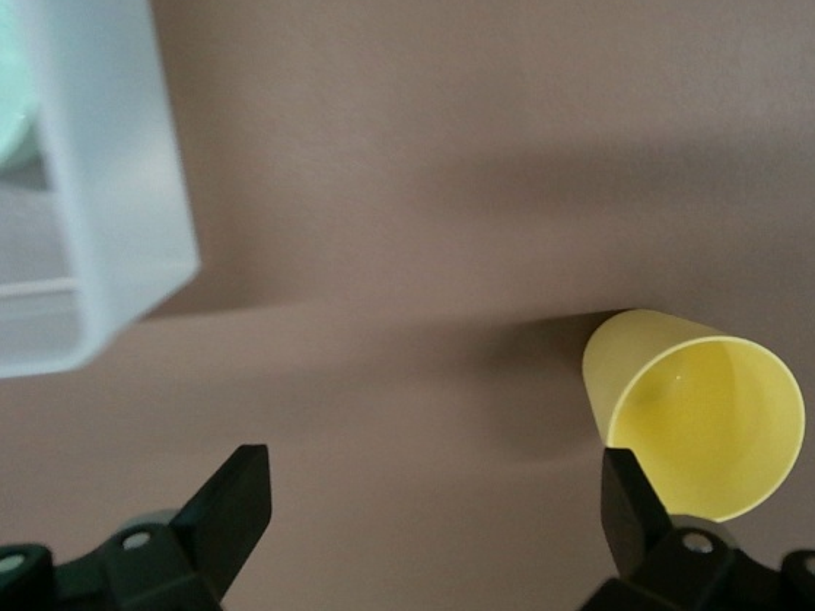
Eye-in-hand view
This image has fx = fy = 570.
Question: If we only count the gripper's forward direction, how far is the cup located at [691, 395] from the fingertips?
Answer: Approx. 11.1 cm.

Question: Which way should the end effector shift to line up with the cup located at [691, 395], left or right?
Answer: Right, I think.

